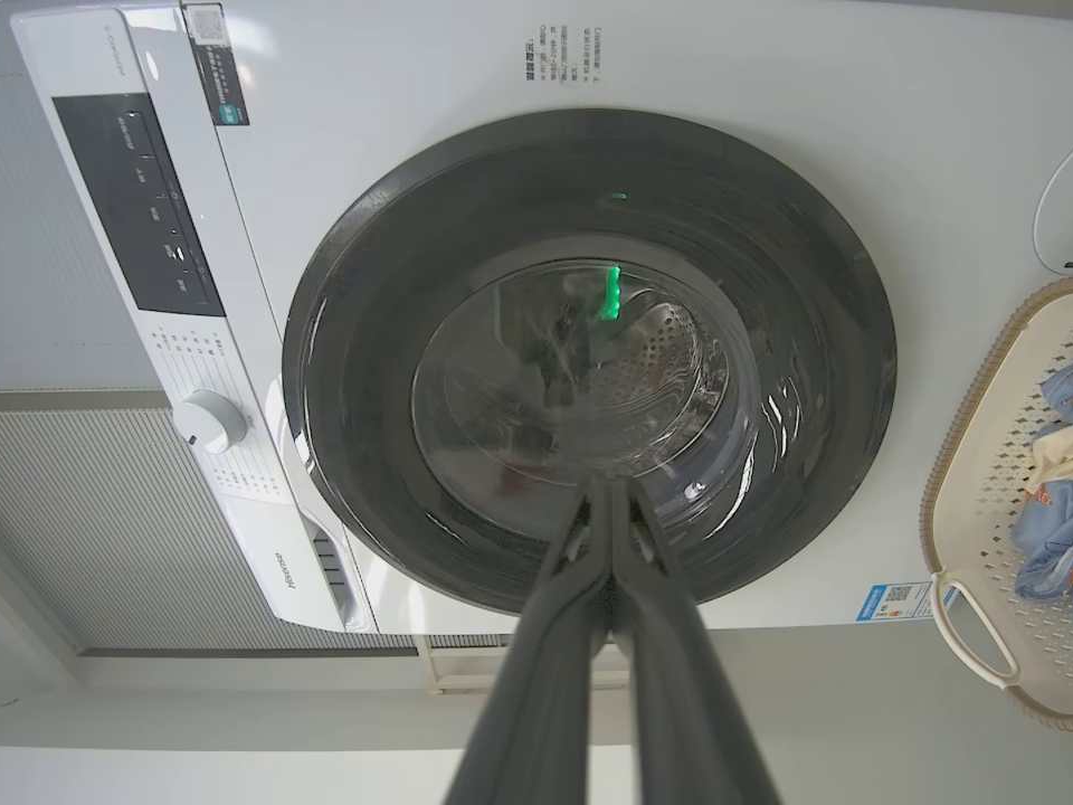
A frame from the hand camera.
Q1. length the dark control panel seen at (132, 201) please
(Unit: meters) Roughly is fine. Format: JSON
A1. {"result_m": 0.15}

Q2. Camera-to-dark control panel seen at (132, 201) range? (Unit: meters) Roughly is fine. Format: JSON
A2. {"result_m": 0.36}

